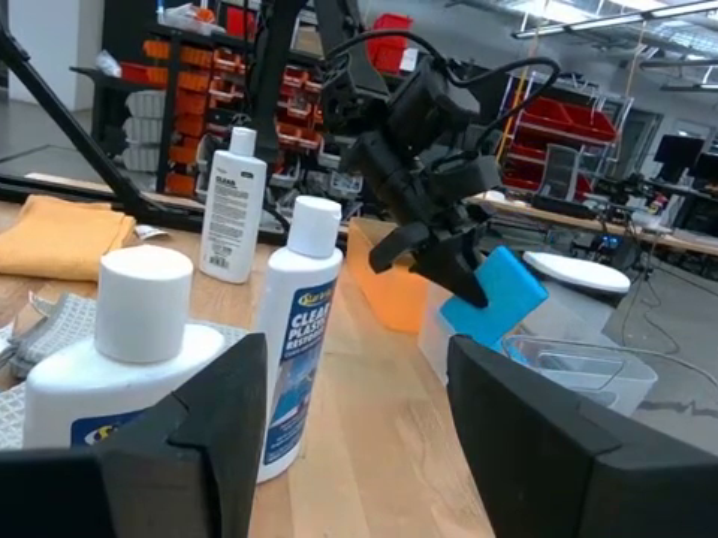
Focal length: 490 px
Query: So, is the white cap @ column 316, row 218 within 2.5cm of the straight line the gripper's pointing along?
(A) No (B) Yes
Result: (B) Yes
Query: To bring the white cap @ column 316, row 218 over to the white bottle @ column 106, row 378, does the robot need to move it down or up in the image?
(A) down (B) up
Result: (A) down
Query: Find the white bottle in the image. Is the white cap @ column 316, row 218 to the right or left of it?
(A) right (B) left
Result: (A) right
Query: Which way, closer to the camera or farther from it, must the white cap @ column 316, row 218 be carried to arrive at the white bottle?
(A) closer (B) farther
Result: (A) closer
